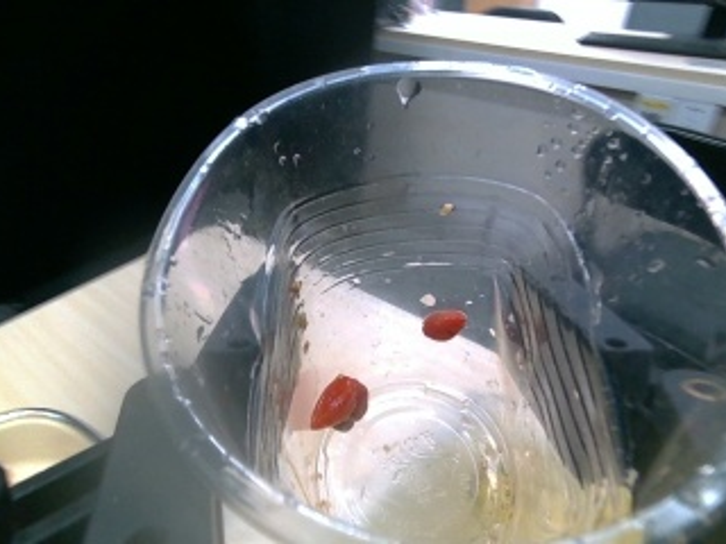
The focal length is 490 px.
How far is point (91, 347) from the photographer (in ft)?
1.596

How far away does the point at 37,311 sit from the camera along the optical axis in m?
0.530

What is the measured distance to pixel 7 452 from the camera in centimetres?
25.0

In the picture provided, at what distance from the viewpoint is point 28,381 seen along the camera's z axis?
0.448 metres

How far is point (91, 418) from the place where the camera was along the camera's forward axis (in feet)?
1.365

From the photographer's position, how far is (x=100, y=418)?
416 millimetres
